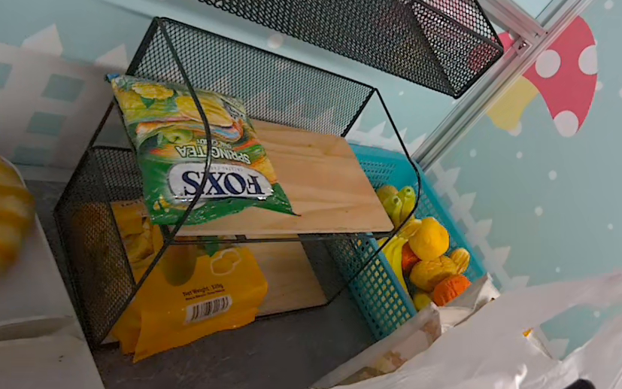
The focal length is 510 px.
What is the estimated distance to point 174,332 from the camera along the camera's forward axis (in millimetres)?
544

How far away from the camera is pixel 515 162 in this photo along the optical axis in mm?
857

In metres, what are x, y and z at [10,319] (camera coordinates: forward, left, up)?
(0.526, 0.244, -0.101)

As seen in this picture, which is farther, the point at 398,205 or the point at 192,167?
the point at 398,205

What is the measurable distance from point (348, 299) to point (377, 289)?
64 millimetres

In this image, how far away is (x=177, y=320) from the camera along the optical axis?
0.532 meters

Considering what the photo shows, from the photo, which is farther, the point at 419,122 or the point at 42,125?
the point at 419,122

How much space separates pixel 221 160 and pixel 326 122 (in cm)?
34.9

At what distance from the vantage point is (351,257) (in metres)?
0.766

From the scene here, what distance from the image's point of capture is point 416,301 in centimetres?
81.8

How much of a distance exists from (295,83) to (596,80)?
0.489 meters

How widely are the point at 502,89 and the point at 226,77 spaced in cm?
49.7

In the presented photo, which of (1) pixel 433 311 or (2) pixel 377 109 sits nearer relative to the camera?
(1) pixel 433 311

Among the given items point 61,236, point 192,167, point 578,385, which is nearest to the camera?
point 578,385

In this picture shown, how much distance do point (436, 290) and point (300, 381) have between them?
0.273 m

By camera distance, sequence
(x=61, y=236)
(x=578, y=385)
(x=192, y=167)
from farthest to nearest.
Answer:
1. (x=61, y=236)
2. (x=192, y=167)
3. (x=578, y=385)

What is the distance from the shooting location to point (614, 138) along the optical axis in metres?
0.726

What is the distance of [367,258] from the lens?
0.734 meters

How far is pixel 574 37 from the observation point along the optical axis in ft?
2.580

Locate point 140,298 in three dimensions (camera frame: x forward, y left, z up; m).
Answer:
(0.520, 0.144, -0.088)

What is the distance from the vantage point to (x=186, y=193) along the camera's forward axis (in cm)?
46.1

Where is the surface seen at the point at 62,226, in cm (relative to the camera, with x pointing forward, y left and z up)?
(61.1, 24.0, -3.0)

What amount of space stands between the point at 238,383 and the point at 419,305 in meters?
0.324
